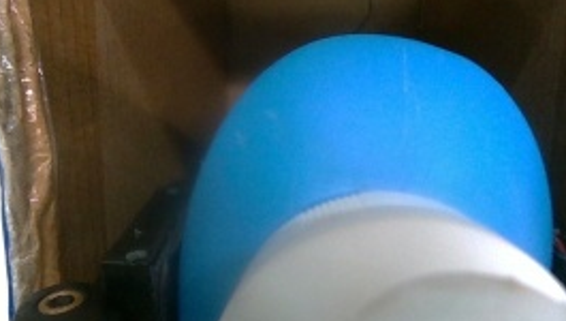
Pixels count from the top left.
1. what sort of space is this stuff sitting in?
It looks like the inside of a brown box or compartment, possibly cardboard or wood.
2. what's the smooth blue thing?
It's a rounded blue object, maybe a plastic bottle or container, but I can't tell exactly which.
3. Is the spot seen at <90, 84> nearer than 7 inches to the camera or not?
Yes
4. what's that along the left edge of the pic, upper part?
shiny, crinkled clear plastic or tape
